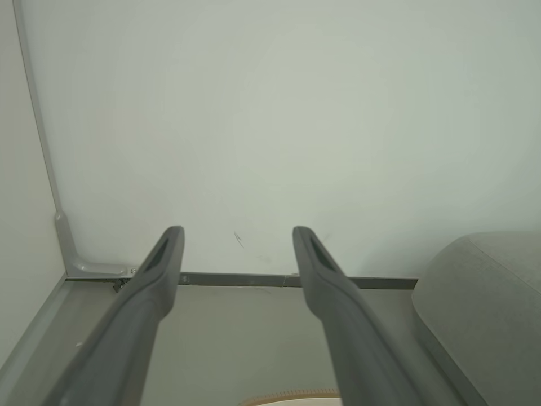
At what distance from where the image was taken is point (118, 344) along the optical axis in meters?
0.059

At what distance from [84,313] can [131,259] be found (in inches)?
7.32

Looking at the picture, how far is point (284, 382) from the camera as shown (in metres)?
0.620

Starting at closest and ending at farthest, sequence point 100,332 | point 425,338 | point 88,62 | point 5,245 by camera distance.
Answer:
point 100,332 < point 5,245 < point 88,62 < point 425,338

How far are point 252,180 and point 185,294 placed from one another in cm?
40.7

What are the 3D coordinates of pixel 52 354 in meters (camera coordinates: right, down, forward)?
(-0.506, 0.354, 0.561)

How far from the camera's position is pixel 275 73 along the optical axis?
0.635 m

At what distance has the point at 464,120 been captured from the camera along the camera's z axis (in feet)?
2.439

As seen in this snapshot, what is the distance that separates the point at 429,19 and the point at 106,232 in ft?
3.129

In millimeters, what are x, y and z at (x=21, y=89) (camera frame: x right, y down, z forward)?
(-520, -241, 520)

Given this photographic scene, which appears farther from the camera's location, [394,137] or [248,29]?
[394,137]

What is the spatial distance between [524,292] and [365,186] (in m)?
0.401

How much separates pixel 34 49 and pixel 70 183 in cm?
31.0

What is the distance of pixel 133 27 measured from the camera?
1.823 feet

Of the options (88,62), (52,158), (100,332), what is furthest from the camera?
(52,158)

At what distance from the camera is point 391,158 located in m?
0.766

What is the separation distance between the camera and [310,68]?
0.641 metres

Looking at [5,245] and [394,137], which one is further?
[394,137]

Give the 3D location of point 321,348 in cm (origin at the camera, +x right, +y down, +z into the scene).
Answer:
(13.6, 38.8, 72.4)

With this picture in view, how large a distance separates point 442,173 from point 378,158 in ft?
0.663

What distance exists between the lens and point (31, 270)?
54.8cm

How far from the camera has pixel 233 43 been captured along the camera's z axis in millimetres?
597

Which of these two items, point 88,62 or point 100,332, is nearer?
point 100,332
